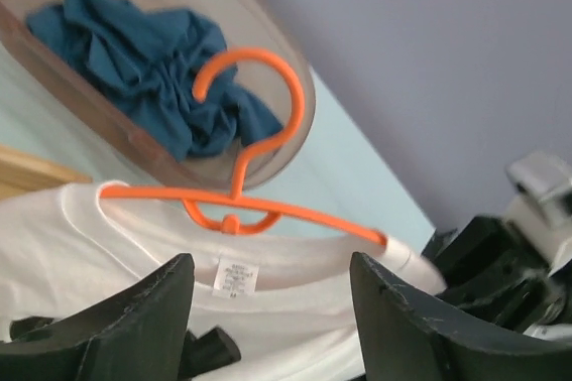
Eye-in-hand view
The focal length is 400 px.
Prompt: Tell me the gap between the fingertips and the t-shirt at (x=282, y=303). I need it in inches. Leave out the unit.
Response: 5.1

